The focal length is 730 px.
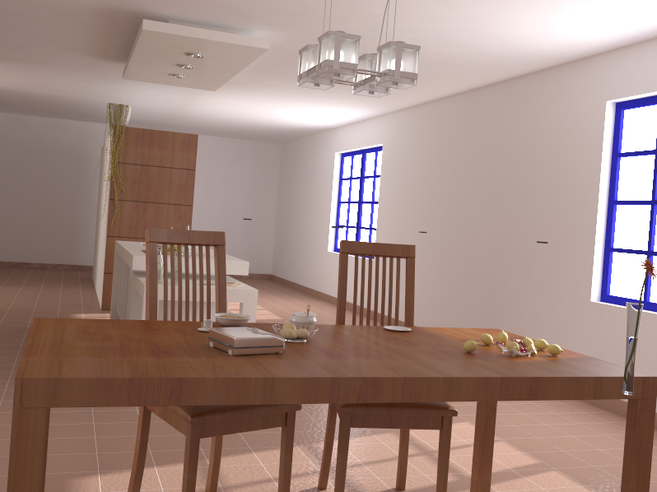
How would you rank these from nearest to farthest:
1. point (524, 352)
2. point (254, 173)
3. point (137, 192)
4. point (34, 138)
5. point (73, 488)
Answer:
point (524, 352) < point (73, 488) < point (137, 192) < point (34, 138) < point (254, 173)

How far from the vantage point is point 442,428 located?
8.86 feet

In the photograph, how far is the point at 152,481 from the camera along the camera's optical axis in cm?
306

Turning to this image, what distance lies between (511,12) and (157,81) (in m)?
3.81

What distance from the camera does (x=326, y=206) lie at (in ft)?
35.3

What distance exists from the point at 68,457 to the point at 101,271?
5391 mm

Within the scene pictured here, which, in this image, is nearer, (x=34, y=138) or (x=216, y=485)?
(x=216, y=485)

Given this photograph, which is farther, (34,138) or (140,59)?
(34,138)

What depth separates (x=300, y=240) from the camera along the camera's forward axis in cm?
1184

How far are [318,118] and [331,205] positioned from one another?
4.74ft

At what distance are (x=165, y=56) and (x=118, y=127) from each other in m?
2.26

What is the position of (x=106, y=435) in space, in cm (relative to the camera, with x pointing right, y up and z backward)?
(-109, -93, -363)

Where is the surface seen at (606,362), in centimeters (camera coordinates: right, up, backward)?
(92, -38, -241)

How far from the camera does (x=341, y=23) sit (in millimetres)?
4973

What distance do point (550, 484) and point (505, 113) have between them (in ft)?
12.5

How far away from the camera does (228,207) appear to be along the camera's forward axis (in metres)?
13.1

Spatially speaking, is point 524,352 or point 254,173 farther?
point 254,173

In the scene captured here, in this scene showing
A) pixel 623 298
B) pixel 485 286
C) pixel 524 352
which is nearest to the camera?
pixel 524 352

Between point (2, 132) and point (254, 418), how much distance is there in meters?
10.8

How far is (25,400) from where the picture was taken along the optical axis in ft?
5.34

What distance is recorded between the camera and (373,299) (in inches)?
350

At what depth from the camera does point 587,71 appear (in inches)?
211

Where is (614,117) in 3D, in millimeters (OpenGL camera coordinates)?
(2048, 923, -5182)
